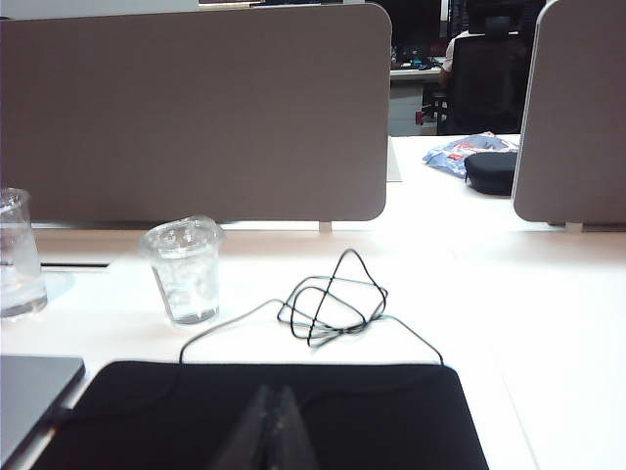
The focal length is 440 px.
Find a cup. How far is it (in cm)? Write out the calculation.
Pixel: (181, 249)
Opposite edges: (172, 221), (214, 315)
Size in pixels = sqrt((214 - 172)^2 + (315 - 221)^2) = 103 px
True size: about 12.3 cm
Depth = focal length * true size / size in pixels = 440 * 12.3 / 103 = 52.5 cm
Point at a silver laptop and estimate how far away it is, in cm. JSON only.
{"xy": [35, 382], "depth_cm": 42.5}
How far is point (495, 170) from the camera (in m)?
0.881
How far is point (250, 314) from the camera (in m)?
0.547
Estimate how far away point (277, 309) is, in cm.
55.4
